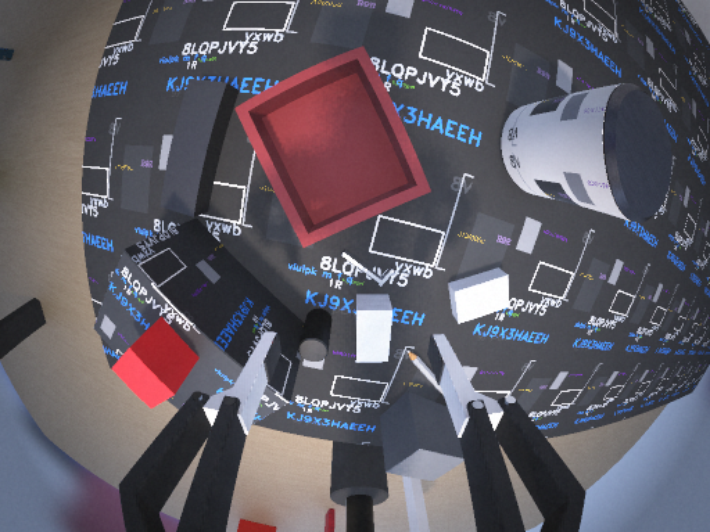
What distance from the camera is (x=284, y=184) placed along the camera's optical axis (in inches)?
6.38

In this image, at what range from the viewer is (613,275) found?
0.22 meters

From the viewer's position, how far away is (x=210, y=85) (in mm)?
140

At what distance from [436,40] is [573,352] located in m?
0.35

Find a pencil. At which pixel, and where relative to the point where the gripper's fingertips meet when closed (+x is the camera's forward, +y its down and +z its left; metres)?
(425,370), offset (0.092, 0.054, -0.065)

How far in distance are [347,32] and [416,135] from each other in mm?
93

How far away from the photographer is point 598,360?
261mm

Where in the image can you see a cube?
(156, 363)

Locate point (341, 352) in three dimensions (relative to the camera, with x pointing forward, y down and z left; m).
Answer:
(0.238, 0.077, 0.012)

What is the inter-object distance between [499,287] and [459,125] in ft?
0.42

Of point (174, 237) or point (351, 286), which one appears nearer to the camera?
point (174, 237)

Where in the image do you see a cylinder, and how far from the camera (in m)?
(315, 335), 0.184 m

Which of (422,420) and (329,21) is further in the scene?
(422,420)

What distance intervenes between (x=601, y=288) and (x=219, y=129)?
0.39m

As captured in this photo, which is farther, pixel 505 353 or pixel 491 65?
pixel 505 353

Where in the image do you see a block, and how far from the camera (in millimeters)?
(373, 327), 199 millimeters

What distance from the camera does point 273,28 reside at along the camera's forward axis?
0.477ft

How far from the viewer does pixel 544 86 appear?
15.8cm

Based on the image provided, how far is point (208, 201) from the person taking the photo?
188 millimetres

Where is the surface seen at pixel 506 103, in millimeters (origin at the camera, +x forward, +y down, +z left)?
(166, -125, -117)

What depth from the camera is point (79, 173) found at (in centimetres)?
72.7

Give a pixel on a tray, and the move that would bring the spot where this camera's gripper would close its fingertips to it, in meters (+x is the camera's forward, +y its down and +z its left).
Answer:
[333, 146], offset (0.031, -0.124, 0.014)

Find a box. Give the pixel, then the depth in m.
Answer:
(200,312), 0.138 m
